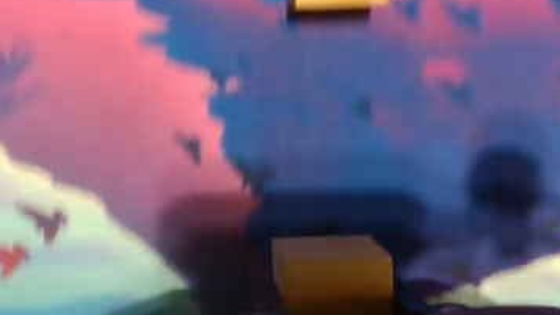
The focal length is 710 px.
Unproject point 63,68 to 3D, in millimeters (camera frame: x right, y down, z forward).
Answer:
(-77, -32, 247)

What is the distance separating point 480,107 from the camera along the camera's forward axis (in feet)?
0.874

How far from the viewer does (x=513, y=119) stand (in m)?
0.269

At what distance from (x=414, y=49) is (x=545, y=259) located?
0.304 feet

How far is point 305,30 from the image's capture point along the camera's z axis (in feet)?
0.838

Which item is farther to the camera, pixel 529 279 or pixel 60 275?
pixel 529 279

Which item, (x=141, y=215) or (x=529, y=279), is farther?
(x=529, y=279)

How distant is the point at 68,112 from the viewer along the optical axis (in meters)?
0.249

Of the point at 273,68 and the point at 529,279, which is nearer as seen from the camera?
the point at 273,68

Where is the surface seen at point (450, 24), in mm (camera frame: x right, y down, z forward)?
(61, -48, 261)

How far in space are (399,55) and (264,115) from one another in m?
0.053

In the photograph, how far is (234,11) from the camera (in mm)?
252

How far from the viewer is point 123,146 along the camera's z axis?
25.3cm

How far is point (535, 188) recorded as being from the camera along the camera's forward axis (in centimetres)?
27.3

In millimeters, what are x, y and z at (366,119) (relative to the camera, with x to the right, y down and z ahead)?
(31, -14, 262)

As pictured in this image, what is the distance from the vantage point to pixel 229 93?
0.255 metres

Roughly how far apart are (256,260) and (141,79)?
0.259ft

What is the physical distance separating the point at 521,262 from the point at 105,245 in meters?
0.154

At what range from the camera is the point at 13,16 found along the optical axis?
0.243m

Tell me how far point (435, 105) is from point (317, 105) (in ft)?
0.140
